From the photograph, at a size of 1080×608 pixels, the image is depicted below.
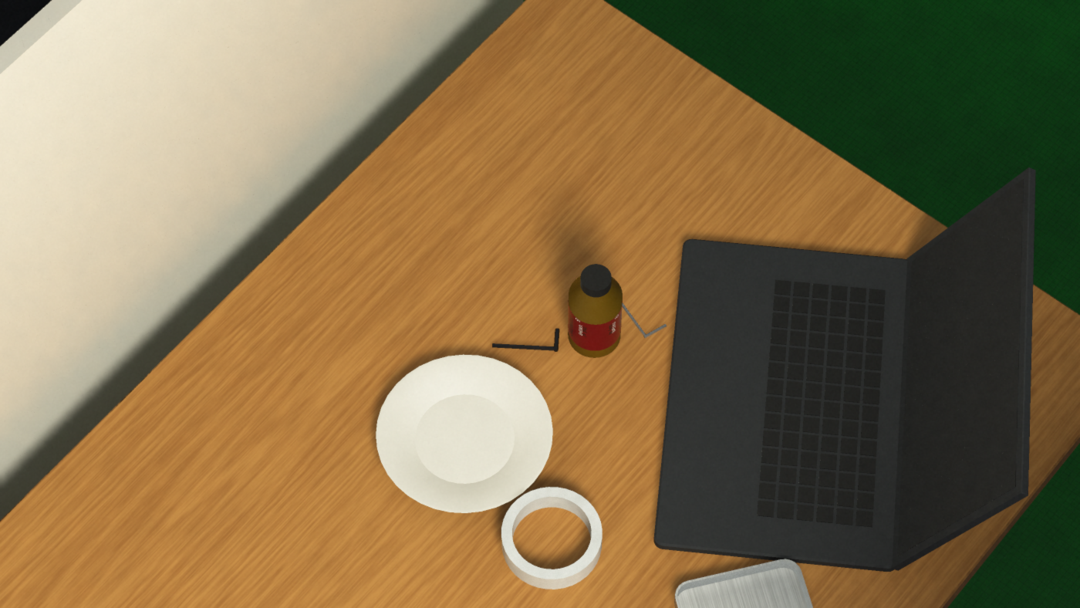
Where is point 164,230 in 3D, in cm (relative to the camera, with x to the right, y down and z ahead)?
(-37.1, -7.3, 261.7)

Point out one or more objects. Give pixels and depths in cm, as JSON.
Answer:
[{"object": "bottle", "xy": [595, 312], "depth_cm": 257.0}]

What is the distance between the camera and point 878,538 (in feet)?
8.309

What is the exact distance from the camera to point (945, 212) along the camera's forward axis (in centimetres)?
373.8

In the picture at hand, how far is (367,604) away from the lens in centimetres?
251.4

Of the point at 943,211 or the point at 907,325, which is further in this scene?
the point at 943,211

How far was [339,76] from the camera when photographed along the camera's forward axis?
2736 mm

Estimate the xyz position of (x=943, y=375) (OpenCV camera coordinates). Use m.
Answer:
(0.387, 0.069, 2.541)

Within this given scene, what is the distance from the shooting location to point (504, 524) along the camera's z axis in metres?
2.528

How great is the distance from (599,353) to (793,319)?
0.648 ft

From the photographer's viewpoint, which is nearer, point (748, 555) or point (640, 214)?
point (748, 555)

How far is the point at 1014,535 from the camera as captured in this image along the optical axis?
349.3 cm

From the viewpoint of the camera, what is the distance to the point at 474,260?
269.9 centimetres

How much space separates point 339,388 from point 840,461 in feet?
1.638

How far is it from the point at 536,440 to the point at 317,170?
0.434 meters

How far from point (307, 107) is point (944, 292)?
675 millimetres

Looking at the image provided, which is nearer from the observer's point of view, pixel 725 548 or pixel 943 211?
pixel 725 548

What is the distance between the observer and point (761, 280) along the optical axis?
2673mm
